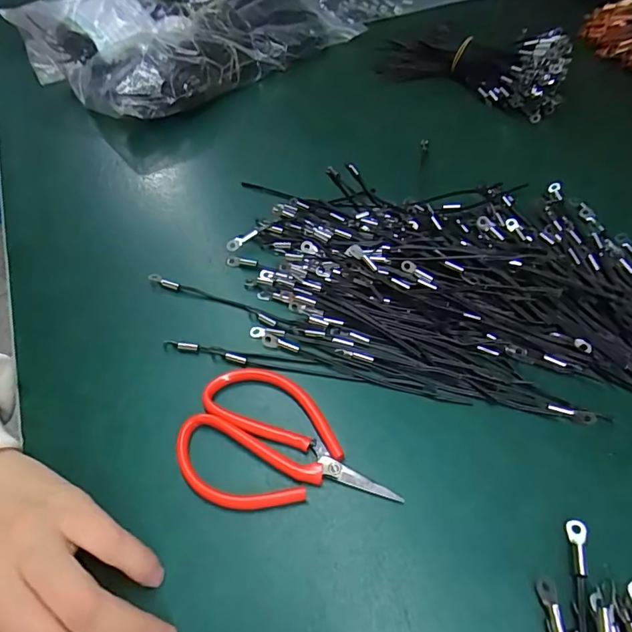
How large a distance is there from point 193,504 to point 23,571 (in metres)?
0.074

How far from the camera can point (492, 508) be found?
8.93 inches

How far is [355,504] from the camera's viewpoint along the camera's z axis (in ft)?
0.753

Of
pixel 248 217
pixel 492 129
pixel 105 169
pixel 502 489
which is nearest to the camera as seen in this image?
pixel 502 489

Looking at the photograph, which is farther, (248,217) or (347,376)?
(248,217)

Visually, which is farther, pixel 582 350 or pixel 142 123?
pixel 142 123

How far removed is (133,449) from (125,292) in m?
0.115

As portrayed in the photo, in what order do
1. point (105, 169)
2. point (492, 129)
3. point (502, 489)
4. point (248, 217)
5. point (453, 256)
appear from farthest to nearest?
point (492, 129), point (105, 169), point (248, 217), point (453, 256), point (502, 489)

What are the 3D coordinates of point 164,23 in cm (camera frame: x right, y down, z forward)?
(-14.8, -28.4, 45.5)

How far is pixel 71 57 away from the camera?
1.457 feet

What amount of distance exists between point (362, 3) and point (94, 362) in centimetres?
52.2

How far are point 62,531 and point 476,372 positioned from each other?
21.7 cm

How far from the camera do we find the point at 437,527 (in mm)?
224

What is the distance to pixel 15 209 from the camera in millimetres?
367

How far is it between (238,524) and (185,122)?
0.358m

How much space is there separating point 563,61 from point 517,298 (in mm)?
253

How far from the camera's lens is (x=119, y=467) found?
0.803 feet

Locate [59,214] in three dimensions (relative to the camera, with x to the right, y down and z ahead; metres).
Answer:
(-0.197, -0.078, 0.360)

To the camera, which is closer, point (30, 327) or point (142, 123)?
point (30, 327)

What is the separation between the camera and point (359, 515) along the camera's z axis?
227 millimetres

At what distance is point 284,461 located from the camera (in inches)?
9.34

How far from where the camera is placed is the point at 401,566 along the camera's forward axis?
0.703 ft

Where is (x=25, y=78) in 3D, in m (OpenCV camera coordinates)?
(-0.300, -0.246, 0.484)
